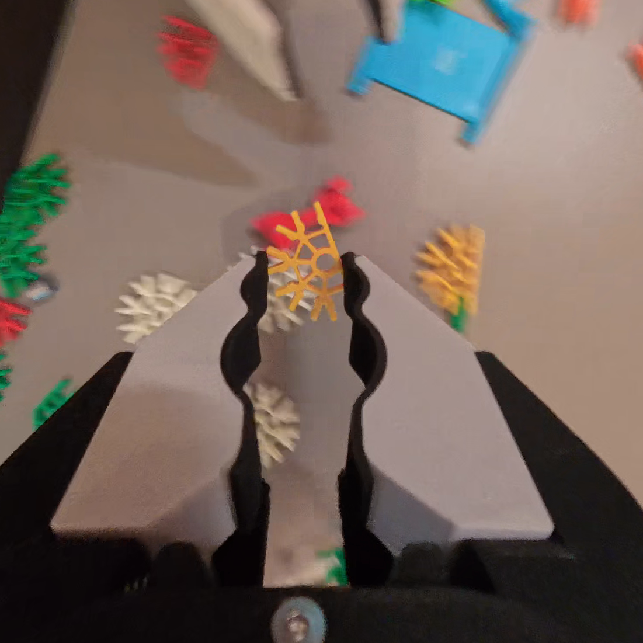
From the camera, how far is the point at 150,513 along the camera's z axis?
0.211ft

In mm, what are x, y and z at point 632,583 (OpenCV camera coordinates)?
(37, 32, 60)

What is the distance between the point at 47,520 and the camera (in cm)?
6.3

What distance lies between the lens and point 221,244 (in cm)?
21.1

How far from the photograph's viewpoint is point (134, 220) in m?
0.210

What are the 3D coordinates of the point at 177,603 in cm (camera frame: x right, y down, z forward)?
(-1.6, 3.0, 5.2)

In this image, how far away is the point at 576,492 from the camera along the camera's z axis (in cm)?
7.1

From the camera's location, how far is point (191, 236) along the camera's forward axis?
0.691 feet

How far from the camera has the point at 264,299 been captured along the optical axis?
121 millimetres

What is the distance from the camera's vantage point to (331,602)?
5.3 centimetres

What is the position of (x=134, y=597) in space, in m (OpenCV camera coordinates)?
(-0.021, 0.030, 0.052)

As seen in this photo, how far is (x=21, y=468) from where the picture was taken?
69 millimetres
